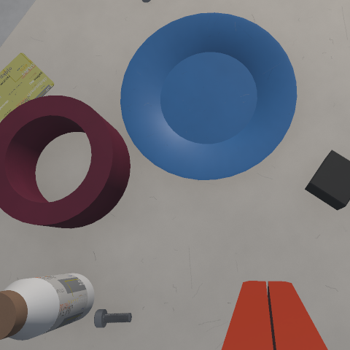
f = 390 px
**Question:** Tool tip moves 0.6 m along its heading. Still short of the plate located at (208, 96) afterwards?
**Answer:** No.

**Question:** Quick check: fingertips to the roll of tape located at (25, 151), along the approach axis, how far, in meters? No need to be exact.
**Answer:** Approx. 0.23 m.

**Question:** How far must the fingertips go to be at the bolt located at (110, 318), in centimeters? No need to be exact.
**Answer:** Approx. 25 cm.

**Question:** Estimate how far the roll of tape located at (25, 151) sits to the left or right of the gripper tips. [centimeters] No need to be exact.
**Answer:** 20 cm to the left.

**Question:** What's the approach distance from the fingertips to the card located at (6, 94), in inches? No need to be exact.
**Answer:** Approx. 11 in.

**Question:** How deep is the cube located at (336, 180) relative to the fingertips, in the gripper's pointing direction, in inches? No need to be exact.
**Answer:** Approx. 8 in.

